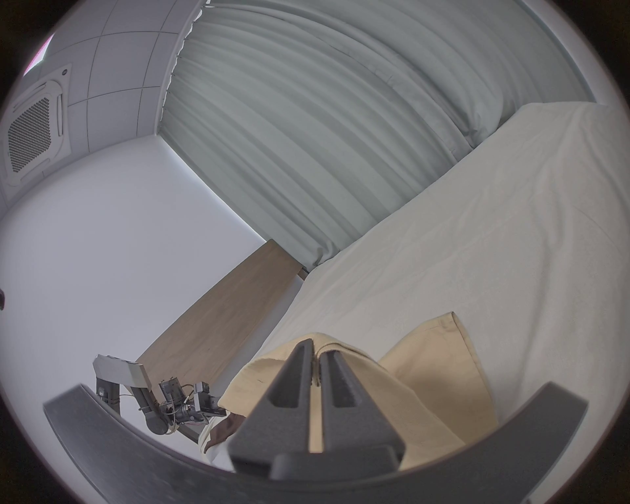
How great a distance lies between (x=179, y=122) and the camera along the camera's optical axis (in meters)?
1.162

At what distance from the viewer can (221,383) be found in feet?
2.433

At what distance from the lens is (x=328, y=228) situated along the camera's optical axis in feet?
4.163

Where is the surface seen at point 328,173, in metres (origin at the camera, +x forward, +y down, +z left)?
(1.045, -0.516, -0.093)

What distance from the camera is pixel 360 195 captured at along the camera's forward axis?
3.428ft

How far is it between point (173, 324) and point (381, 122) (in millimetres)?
1648

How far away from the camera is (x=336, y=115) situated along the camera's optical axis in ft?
2.640

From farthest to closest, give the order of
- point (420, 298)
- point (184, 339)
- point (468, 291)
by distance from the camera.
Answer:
point (184, 339) > point (420, 298) > point (468, 291)

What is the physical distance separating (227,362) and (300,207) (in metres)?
1.130

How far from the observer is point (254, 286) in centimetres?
120.4

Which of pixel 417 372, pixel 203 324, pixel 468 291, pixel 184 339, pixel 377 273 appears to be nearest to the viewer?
pixel 417 372

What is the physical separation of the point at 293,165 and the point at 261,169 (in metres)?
0.282

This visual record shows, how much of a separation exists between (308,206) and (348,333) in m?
0.972

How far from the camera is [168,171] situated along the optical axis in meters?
1.302

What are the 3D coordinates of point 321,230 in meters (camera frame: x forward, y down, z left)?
(1.287, -0.168, -0.056)

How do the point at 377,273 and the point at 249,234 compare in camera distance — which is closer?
the point at 377,273

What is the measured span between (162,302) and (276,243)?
3.309 ft

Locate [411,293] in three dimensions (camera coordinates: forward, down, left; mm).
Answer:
(375, 98, -237)

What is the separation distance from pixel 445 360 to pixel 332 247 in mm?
1178

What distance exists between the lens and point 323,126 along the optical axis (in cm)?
87.7

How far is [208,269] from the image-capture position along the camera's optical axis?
1.132 metres

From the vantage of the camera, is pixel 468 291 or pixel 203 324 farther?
pixel 203 324

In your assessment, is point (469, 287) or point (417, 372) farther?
point (469, 287)
